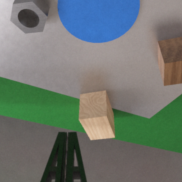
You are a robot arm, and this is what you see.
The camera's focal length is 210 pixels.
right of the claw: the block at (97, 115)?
Yes.

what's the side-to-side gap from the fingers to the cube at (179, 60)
Right by 123 mm.

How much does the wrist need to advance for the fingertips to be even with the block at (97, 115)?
~133 mm.

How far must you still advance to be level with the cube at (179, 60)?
~135 mm.

